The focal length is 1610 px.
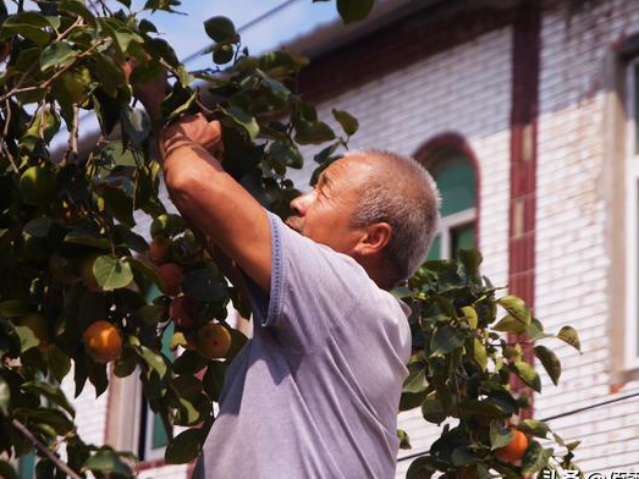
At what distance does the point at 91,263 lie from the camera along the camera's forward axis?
137 inches

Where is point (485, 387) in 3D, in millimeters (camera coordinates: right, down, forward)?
(479, 428, 4654)

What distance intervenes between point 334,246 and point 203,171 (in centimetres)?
51

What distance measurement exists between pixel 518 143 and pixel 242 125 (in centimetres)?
690

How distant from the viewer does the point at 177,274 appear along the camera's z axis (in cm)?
380

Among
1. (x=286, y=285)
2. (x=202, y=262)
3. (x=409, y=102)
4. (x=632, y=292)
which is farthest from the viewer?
(x=409, y=102)

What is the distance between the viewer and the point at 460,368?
4.64 m

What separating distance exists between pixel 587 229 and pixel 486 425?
530cm

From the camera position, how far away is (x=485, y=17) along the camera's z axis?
1081 cm

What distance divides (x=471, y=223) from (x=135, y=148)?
7239mm

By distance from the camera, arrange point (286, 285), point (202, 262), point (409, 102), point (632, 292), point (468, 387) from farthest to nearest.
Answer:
point (409, 102), point (632, 292), point (468, 387), point (202, 262), point (286, 285)

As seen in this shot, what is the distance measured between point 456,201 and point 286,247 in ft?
25.2

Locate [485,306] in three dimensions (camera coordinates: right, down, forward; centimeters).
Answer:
(49, 20, 475)

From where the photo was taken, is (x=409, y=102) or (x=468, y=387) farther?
(x=409, y=102)

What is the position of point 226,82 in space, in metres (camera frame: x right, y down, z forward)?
(-0.22, -0.36, 3.75)

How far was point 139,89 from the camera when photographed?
11.5ft

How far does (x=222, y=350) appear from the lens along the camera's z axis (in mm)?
3869

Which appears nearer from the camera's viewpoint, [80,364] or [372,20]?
[80,364]

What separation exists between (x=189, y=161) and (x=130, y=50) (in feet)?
0.88

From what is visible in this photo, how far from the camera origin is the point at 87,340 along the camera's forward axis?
11.5 ft

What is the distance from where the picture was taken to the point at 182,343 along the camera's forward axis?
398 centimetres

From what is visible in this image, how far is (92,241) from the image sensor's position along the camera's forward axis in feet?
11.3

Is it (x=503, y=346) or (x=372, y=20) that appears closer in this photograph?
(x=503, y=346)
